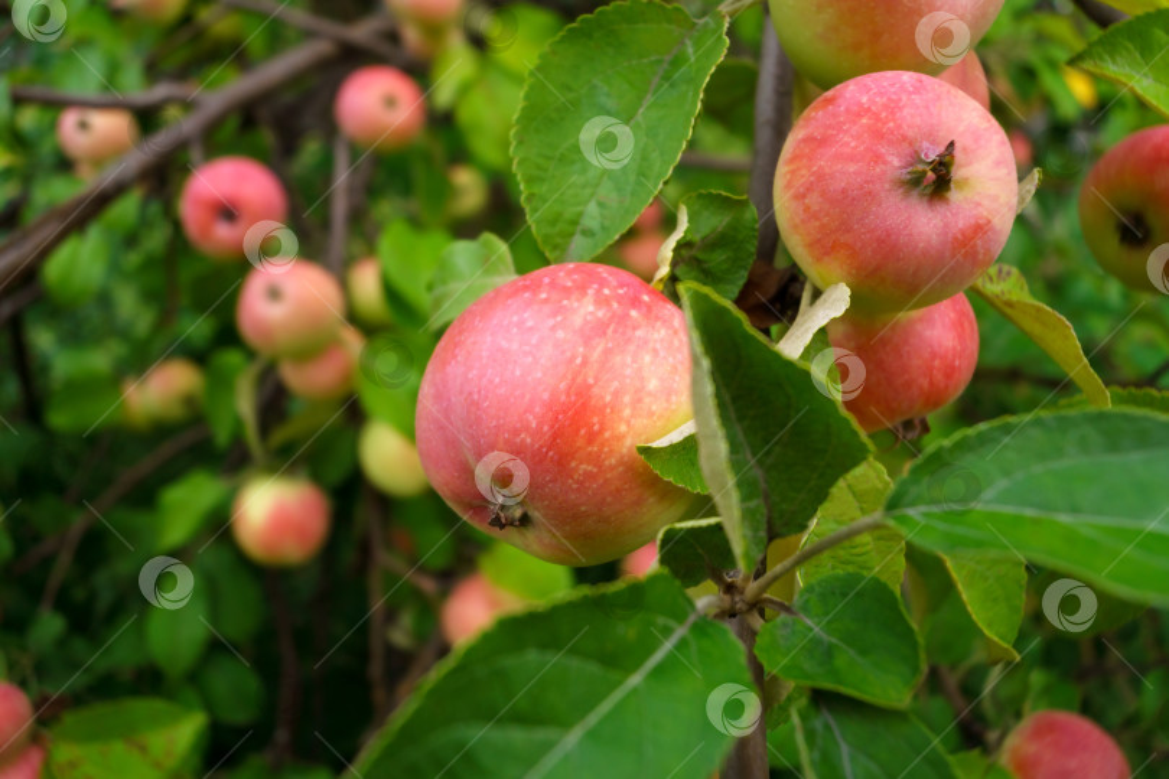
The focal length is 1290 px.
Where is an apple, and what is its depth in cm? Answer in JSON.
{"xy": [559, 413], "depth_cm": 28.7}
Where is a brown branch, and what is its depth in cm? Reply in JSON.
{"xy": [768, 137], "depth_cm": 34.3}
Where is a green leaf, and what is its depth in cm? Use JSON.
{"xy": [759, 427], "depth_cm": 26.4}
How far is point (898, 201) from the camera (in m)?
0.29
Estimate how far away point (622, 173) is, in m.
0.32
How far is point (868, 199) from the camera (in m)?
0.29
